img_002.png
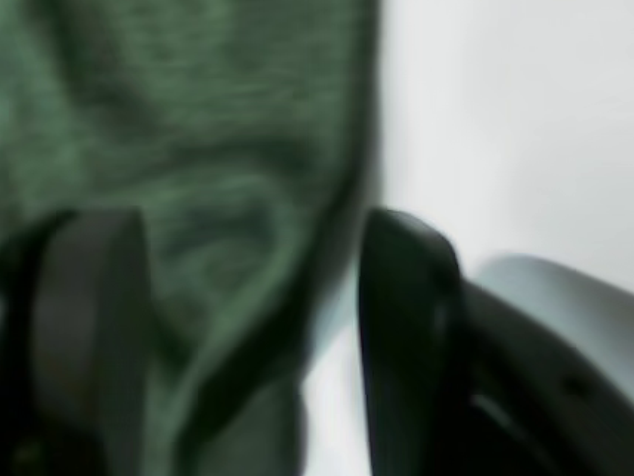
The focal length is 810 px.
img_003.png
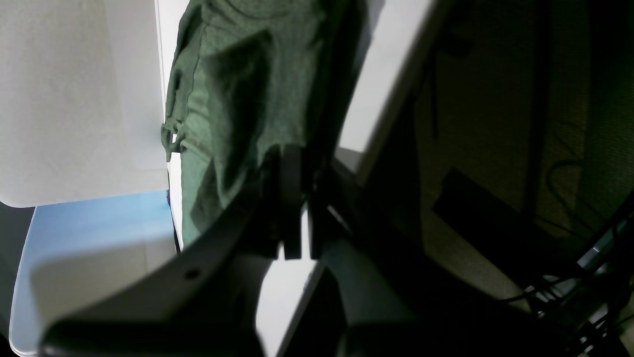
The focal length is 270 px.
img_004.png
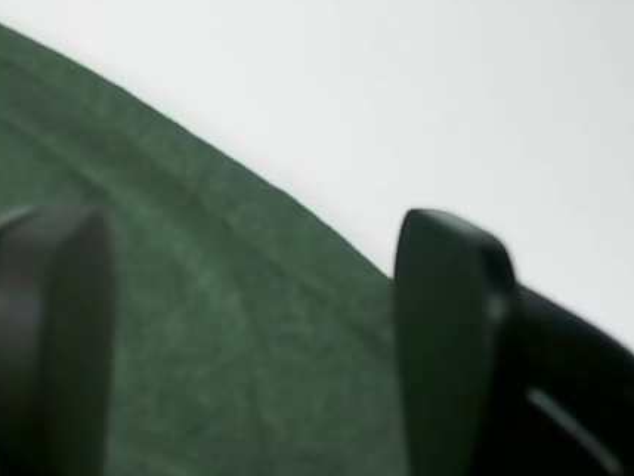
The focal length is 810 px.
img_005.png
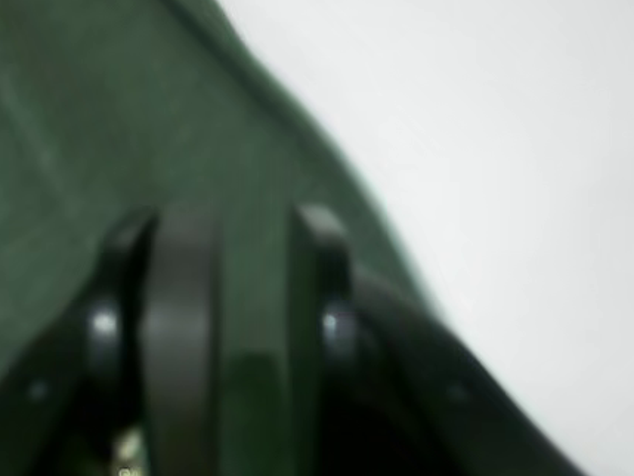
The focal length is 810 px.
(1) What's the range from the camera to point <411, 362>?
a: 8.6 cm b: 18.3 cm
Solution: a: 8.6 cm
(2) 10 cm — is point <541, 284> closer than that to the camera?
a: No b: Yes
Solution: a: No
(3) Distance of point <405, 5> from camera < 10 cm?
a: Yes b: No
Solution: b: No
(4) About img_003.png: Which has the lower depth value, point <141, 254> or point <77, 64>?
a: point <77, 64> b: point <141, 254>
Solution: a: point <77, 64>
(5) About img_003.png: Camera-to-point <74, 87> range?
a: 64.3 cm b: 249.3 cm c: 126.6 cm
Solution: a: 64.3 cm
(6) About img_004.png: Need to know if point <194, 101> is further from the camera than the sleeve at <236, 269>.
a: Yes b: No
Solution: a: Yes
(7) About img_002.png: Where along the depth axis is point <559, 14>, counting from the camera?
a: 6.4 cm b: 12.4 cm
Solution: b: 12.4 cm
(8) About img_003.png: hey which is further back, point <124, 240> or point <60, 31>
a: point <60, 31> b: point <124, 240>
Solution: b: point <124, 240>
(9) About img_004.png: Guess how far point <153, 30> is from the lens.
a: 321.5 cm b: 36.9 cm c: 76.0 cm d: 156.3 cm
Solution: b: 36.9 cm
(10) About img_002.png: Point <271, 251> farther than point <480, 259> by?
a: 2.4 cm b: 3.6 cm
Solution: a: 2.4 cm
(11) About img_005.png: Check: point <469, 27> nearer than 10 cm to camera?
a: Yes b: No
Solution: b: No
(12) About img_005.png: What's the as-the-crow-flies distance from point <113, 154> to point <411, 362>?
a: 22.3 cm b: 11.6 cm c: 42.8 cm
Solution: b: 11.6 cm
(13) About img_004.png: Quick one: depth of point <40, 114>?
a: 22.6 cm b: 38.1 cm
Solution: b: 38.1 cm
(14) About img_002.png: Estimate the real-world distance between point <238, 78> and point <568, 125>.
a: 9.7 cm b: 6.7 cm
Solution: b: 6.7 cm
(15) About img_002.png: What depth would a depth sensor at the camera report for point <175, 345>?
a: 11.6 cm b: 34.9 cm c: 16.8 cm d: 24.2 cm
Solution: c: 16.8 cm
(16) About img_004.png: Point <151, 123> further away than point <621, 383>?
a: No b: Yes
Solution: b: Yes
